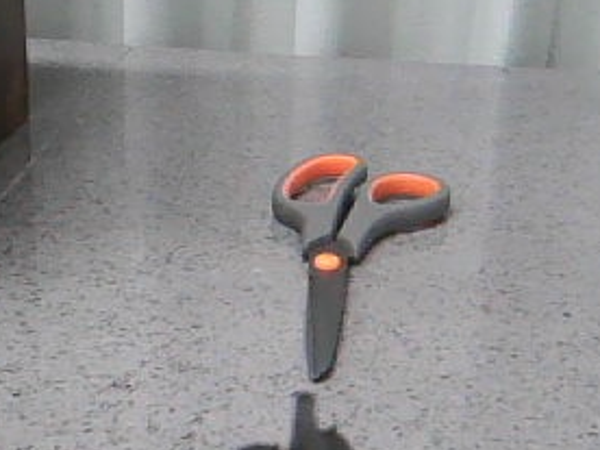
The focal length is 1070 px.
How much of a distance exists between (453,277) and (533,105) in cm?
29.0

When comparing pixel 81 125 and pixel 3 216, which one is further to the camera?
pixel 81 125

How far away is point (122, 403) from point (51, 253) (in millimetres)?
118

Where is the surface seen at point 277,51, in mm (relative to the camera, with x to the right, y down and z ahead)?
(-17, -127, 782)

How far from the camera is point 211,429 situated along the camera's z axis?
312 mm

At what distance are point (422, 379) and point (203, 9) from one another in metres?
0.486

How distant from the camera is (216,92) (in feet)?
2.211

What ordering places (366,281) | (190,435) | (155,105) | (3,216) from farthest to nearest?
(155,105) → (3,216) → (366,281) → (190,435)

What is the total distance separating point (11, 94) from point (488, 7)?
36.4 centimetres

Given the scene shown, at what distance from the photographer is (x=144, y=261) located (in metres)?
0.420

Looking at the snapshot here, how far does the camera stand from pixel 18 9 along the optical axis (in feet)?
1.812

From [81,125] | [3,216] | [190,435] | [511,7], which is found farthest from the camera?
[511,7]

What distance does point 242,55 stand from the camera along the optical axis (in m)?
0.771

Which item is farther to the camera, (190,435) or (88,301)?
(88,301)

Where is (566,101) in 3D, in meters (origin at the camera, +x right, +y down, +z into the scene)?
(0.173, -0.080, 0.700)

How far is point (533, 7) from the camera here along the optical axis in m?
0.766

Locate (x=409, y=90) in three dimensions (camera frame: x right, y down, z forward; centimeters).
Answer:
(7.2, -8.8, 70.2)

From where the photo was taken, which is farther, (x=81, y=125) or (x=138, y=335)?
(x=81, y=125)

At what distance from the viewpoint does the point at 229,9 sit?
77.3cm

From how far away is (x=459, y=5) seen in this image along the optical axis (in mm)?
766

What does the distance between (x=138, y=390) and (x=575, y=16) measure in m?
0.543

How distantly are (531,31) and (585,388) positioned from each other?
47.1 centimetres

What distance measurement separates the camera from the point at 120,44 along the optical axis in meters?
0.786
